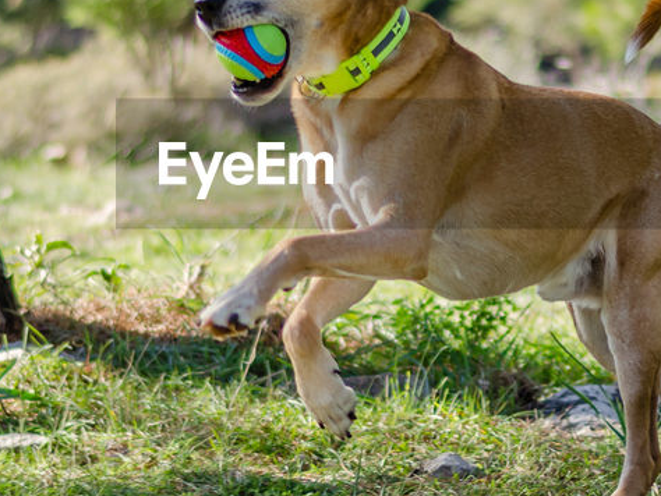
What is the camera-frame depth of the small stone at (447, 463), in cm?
442.2
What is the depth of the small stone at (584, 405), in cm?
502.7
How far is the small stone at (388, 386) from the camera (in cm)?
519.1
